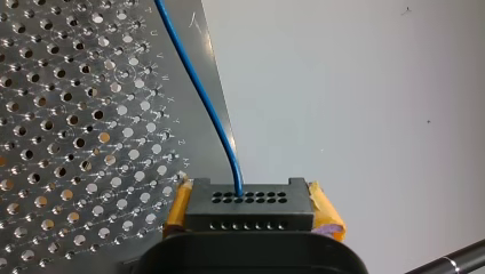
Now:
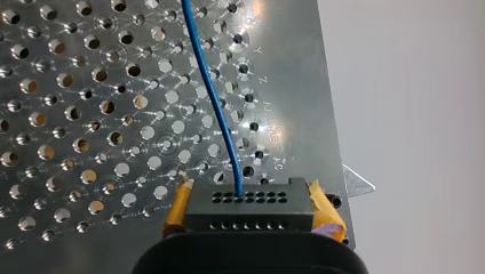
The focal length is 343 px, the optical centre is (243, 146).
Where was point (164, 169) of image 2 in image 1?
[123, 186]
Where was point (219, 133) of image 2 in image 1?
[164, 157]
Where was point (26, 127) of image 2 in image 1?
[19, 161]
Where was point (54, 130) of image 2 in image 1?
[39, 162]
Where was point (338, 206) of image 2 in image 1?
hidden
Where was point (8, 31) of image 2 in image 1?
out of view
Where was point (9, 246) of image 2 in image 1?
out of view
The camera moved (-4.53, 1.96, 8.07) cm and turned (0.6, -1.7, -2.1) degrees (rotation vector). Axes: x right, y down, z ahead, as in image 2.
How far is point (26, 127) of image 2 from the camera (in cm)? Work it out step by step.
Same point in image 1: (19, 161)
Lens distortion: small
Without the rotation = (19, 161) rotated by (-0.6, 1.7, 2.1) degrees = (33, 156)
Disparity in y = 156 − 127 = 29 px
Pixels from centre = 156 − 146 = 10 px
Depth = (focal length × move down − pixels from centre × move ahead) / disparity = (343 × 1.96 − 10 × 8.07) / 29 = (672.28 − 80.7) / 29 = 591.58 / 29 = 20.4 cm
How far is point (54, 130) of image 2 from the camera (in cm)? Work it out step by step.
Same point in image 1: (39, 162)
Lens distortion: small
Without the rotation = (39, 162) rotated by (-0.6, 1.7, 2.1) degrees = (52, 158)
Disparity in y = 158 − 130 = 28 px
Pixels from centre = 158 − 146 = 12 px
Depth = (focal length × move down − pixels from centre × move ahead) / disparity = (343 × 1.96 − 12 × 8.07) / 28 = (672.28 − 96.84) / 28 = 575.44 / 28 = 20.6 cm
